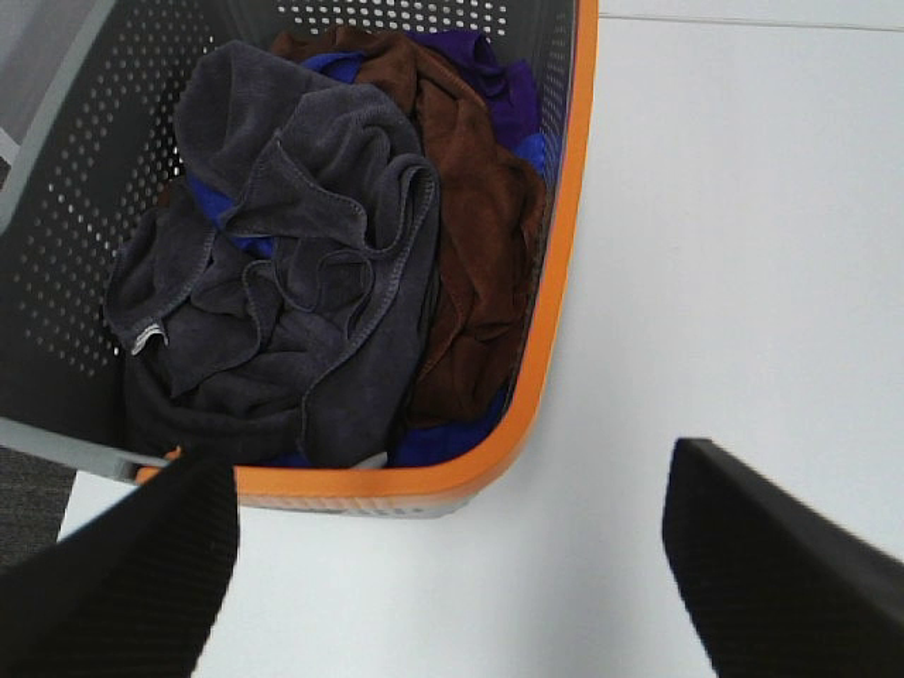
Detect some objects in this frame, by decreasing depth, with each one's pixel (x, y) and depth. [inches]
- purple cloth: [509, 92], 20.5 in
- blue cloth: [531, 149], 18.6 in
- blue cloth: [342, 67], 17.7 in
- blue cloth: [215, 205], 17.0 in
- brown cloth: [492, 204], 16.3 in
- dark gray cloth: [300, 324], 15.7 in
- gray laundry basket: [99, 149], 15.6 in
- blue cloth: [428, 447], 15.4 in
- blue cloth: [295, 459], 15.1 in

